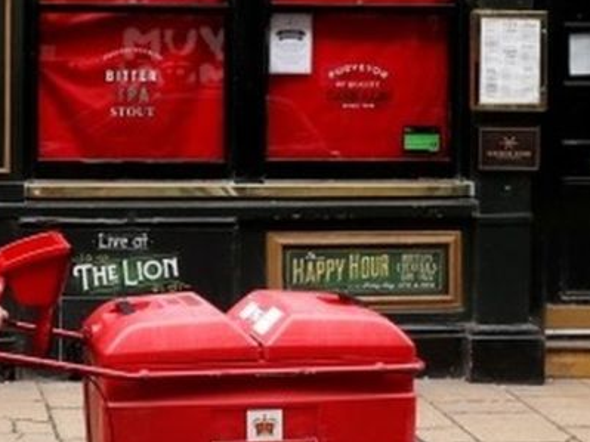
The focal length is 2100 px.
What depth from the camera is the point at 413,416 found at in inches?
267

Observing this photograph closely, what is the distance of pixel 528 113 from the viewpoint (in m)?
11.7

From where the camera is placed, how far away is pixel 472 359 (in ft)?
38.6

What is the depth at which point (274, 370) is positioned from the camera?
6.58 meters

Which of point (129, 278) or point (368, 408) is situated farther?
point (129, 278)

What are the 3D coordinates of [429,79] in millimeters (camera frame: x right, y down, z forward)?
(768, -810, 12000)

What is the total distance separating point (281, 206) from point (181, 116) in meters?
0.77

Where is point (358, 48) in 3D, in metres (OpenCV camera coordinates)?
(0.36, -0.98, 11.94)

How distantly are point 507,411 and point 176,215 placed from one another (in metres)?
2.16

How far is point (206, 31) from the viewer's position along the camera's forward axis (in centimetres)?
1175

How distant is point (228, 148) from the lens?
11.8m

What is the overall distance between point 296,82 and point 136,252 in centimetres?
133

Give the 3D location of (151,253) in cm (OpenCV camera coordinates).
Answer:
(-79, 18, 1159)

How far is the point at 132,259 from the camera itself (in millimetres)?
11582

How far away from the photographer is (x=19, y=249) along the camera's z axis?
261 inches

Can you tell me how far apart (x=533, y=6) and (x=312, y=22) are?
1.24m

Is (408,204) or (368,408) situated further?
(408,204)

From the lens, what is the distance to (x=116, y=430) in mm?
6513

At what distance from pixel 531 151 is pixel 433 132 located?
0.60 meters

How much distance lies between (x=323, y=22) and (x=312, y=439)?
555 centimetres

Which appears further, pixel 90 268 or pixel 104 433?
pixel 90 268
